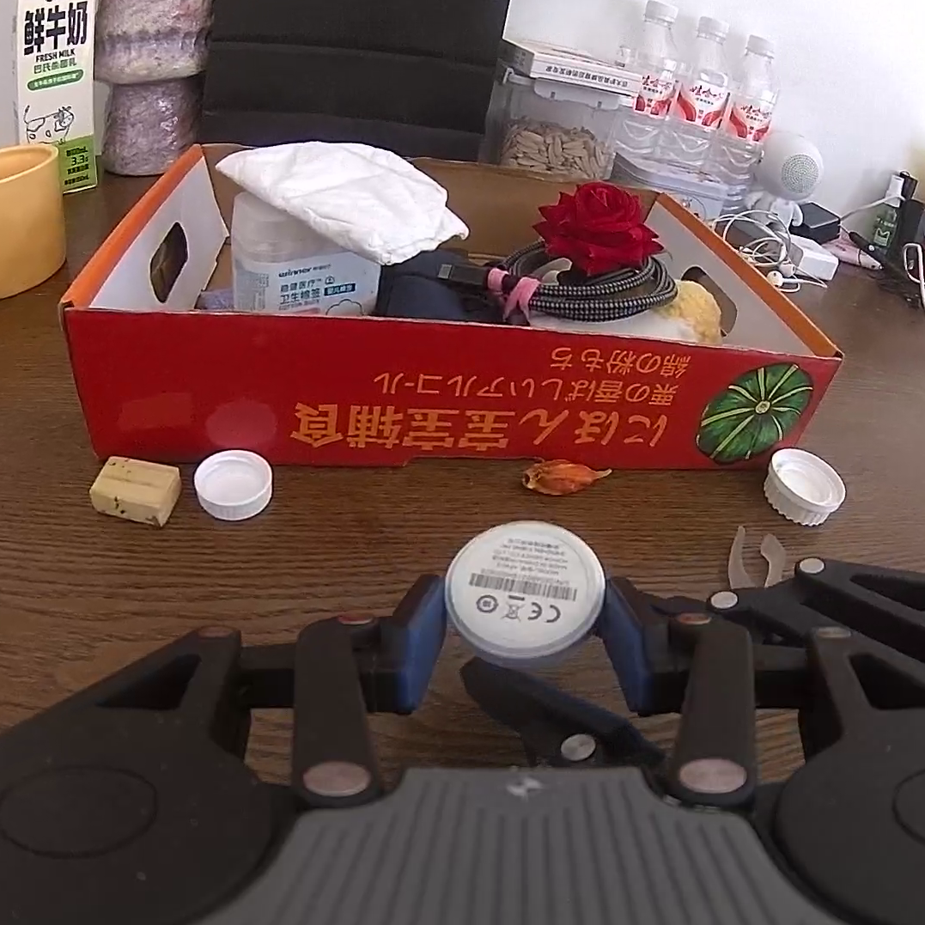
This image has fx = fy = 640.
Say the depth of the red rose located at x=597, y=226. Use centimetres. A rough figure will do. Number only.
30
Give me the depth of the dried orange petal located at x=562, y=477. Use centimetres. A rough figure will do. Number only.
26
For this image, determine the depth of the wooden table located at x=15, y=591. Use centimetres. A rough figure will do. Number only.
17
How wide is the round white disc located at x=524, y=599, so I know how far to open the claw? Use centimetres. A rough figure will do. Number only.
4
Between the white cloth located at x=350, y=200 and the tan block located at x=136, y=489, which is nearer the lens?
tan block
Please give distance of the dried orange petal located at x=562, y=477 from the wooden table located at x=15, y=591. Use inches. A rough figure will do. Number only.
9
